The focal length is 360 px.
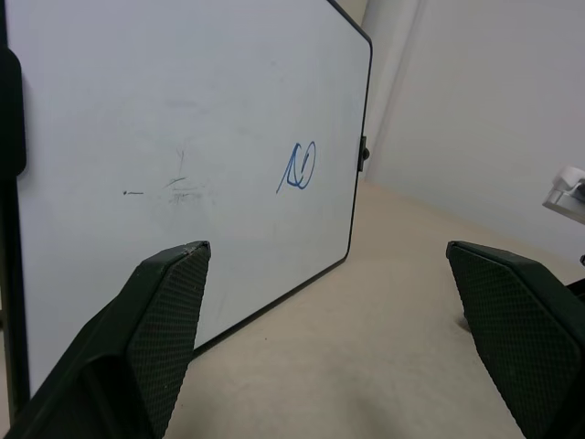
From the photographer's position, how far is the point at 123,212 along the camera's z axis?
12.9cm

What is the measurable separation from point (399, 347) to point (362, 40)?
22.7 cm

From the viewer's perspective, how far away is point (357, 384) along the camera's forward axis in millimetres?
192

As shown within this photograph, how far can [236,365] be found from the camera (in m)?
0.185

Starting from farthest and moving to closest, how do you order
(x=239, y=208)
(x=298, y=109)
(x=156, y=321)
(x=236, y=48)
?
(x=298, y=109) > (x=239, y=208) > (x=236, y=48) > (x=156, y=321)

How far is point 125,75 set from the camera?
0.120 metres

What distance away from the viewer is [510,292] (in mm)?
73

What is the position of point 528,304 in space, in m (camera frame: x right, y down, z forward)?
(0.045, 0.016, 0.068)

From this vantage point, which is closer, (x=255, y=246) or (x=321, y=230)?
(x=255, y=246)

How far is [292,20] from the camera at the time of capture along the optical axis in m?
0.194

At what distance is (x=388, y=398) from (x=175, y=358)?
0.480 feet

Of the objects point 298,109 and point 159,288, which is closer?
point 159,288

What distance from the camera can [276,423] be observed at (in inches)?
6.14

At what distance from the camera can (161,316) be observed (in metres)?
0.069

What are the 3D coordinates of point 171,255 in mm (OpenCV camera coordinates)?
(-28, 8, 84)

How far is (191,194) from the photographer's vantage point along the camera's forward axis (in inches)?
6.16

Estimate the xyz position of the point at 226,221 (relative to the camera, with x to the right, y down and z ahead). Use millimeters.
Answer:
(-33, 0, 181)

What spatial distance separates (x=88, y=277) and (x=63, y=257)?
0.039 ft

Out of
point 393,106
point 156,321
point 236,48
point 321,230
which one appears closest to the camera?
point 156,321

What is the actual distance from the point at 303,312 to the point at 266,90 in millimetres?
146

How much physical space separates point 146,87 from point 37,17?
0.037 metres

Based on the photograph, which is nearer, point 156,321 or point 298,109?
point 156,321
